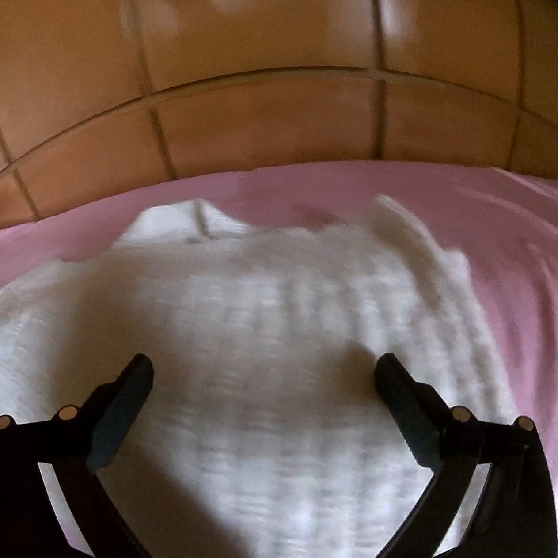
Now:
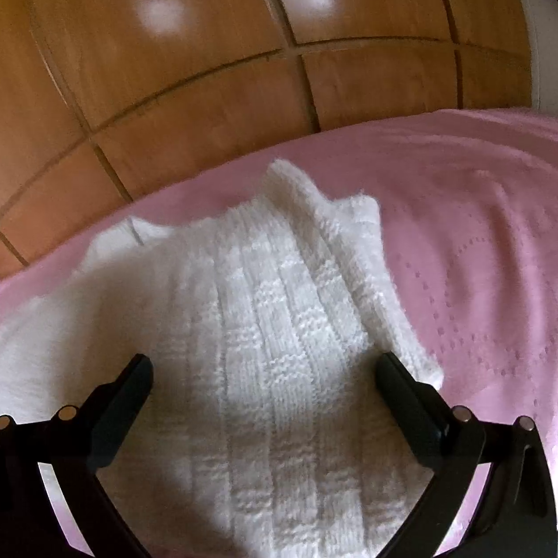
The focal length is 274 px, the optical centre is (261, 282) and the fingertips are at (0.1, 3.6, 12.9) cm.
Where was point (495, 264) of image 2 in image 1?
[540, 337]
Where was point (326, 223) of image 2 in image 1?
[447, 269]
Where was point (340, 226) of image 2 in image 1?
[457, 276]
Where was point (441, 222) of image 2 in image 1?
[504, 289]
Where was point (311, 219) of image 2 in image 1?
[430, 261]
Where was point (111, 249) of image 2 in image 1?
[163, 228]
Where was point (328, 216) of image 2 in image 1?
[446, 263]
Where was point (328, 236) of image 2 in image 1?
[451, 281]
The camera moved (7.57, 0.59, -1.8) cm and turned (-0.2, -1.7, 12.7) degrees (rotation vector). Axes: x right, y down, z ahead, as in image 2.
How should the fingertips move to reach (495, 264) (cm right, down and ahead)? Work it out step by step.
Same point in image 1: (540, 337)
Lens distortion: too large to triangulate
Depth by eye ~ 14.4 cm
Right of the camera ~ 16.9 cm
Down from the camera ~ -1.3 cm
Offset = (right, down, depth) - fingertips = (16.9, -1.3, 14.4) - (0.1, 3.6, 12.9) = (16.8, -4.9, 1.5) cm
Between the fingers? no
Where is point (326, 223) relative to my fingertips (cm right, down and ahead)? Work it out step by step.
Same point in image 1: (447, 269)
Lens distortion: too large to triangulate
Depth by eye ~ 15.4 cm
Right of the camera ~ 3.8 cm
Down from the camera ~ -3.4 cm
Offset = (right, down, depth) - fingertips = (3.8, -3.4, 15.4) - (0.1, 3.6, 12.9) = (3.7, -7.0, 2.5) cm
Between the fingers? no
